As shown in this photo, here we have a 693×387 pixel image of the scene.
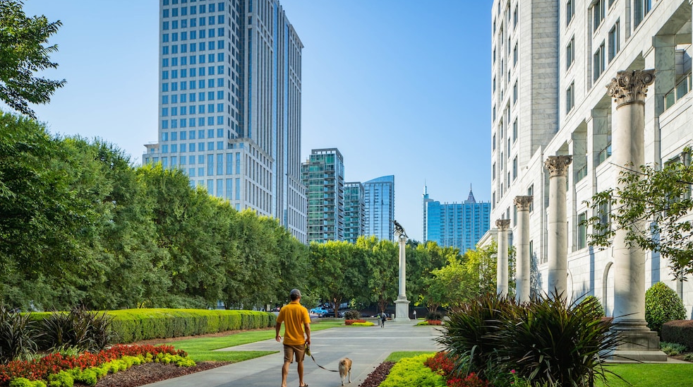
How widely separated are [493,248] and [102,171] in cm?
3712

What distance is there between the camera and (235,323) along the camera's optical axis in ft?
145

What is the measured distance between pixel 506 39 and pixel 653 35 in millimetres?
40868

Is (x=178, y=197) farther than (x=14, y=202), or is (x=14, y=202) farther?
(x=178, y=197)

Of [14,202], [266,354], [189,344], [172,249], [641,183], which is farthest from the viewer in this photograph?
[172,249]

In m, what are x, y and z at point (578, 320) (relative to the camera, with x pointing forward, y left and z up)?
(9.30, -3.59, -1.98)

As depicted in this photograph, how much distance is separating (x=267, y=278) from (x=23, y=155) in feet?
142

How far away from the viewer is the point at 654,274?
2455 centimetres

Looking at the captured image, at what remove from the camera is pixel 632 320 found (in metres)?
18.2

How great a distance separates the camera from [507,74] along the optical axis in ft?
209

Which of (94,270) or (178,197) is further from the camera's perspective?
(178,197)

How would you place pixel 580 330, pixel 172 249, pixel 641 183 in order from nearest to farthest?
pixel 580 330, pixel 641 183, pixel 172 249

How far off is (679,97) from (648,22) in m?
4.12

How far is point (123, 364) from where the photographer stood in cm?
1443

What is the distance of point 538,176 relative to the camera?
46.8m

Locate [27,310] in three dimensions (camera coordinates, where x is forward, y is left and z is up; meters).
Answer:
(27.26, 14.34, -5.25)

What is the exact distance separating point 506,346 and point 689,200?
451 cm

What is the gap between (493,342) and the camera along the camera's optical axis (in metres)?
10.9

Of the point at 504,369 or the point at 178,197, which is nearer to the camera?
the point at 504,369

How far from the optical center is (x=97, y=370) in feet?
43.2

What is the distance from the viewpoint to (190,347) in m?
24.6

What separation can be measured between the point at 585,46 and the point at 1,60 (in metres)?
32.0

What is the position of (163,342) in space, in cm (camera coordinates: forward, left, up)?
(2886, 873, -712)
